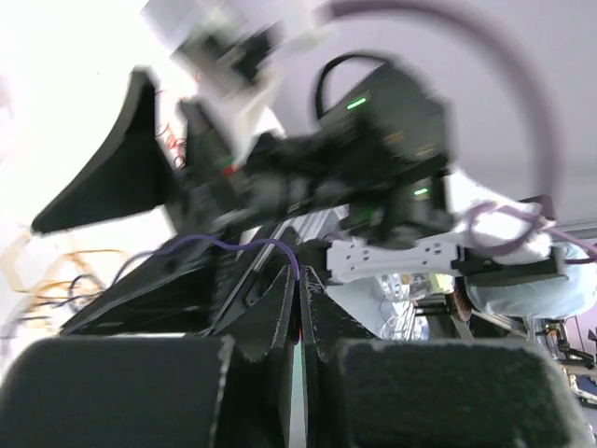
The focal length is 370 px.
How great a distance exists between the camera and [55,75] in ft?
1.49

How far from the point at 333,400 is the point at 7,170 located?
49.5cm

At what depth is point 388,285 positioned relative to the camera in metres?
1.01

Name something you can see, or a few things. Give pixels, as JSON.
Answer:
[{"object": "dark purple cable", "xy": [235, 247]}]

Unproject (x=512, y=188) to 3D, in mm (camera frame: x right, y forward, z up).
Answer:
(415, 713, 82)

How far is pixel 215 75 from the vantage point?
0.16 metres

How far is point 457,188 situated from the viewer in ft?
1.04

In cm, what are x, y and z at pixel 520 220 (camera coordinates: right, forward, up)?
(22.5, 37.2, 0.9)

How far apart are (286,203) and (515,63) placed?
55.3cm

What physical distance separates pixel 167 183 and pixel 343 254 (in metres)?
0.36

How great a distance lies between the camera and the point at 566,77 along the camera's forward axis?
563mm

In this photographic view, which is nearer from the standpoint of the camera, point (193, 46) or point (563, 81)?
point (193, 46)

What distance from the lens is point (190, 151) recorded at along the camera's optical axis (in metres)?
0.22

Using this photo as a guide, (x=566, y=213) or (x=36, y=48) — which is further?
(x=566, y=213)

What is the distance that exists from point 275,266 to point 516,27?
54.3 cm

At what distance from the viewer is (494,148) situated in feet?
2.23

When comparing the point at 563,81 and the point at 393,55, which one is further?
the point at 393,55

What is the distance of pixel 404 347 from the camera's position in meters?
0.03
